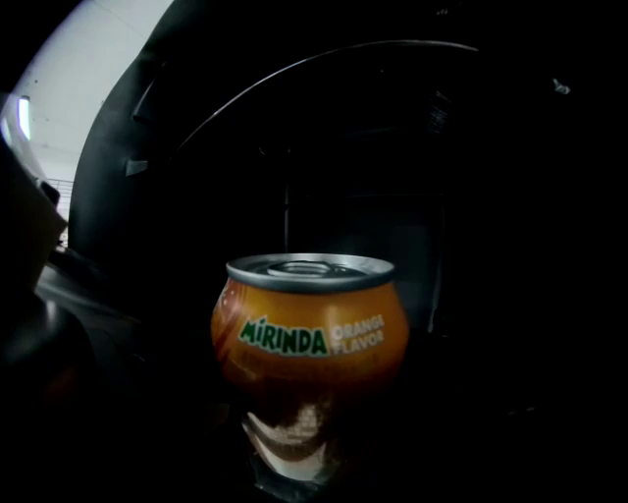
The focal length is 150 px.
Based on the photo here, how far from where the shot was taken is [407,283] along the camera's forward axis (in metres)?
0.213

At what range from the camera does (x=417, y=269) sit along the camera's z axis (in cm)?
20.5

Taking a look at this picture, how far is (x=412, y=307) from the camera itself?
20.9cm

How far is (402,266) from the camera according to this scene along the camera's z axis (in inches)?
8.50

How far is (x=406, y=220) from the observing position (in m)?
0.208

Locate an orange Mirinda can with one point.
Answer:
(308, 344)

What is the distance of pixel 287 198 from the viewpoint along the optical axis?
0.981 ft

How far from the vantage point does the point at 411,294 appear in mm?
210

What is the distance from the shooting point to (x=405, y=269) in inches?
8.42
